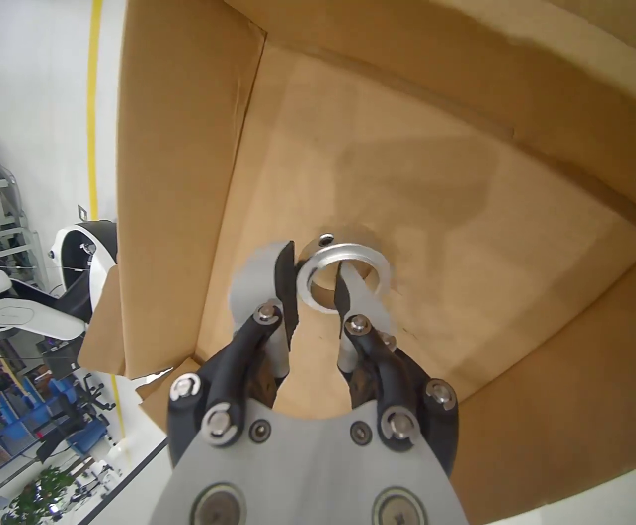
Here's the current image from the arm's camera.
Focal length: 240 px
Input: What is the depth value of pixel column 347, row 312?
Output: Somewhere near 10 cm.
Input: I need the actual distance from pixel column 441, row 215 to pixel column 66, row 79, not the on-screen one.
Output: They're about 224 cm apart.
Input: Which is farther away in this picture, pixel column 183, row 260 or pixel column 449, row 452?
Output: It's pixel column 183, row 260.
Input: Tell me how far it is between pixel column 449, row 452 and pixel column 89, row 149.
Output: About 212 cm, straight-line.
